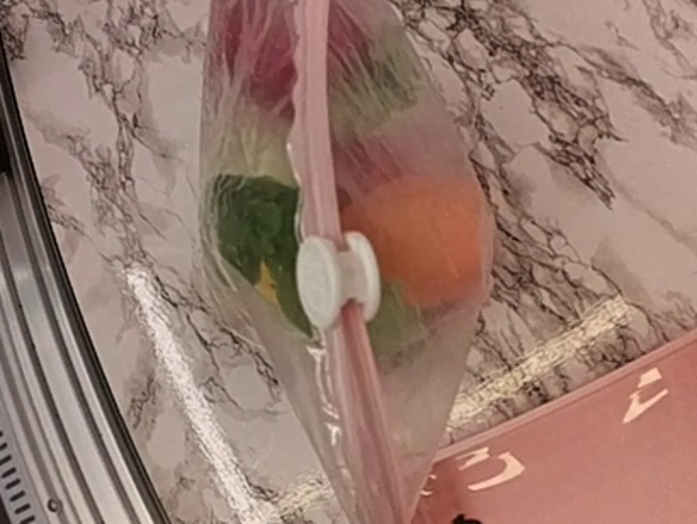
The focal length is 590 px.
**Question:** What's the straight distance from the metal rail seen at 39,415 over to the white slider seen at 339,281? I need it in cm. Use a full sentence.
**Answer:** The segment joining the metal rail seen at 39,415 and the white slider seen at 339,281 has a length of 41.5 centimeters.

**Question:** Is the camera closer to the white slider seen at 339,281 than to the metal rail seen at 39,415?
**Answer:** Yep

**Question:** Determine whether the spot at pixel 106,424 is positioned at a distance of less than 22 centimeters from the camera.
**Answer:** Nope

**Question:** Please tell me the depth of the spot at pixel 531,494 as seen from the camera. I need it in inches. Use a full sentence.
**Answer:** Relative to the camera, the spot at pixel 531,494 sits at a depth of 13.6 inches.

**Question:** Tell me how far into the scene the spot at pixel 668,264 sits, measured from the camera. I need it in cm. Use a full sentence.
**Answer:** From the lens, the spot at pixel 668,264 is about 37.3 centimeters away.

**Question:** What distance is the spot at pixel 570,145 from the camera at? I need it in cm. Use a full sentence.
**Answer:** The range from the camera to the spot at pixel 570,145 is 40.7 centimeters.

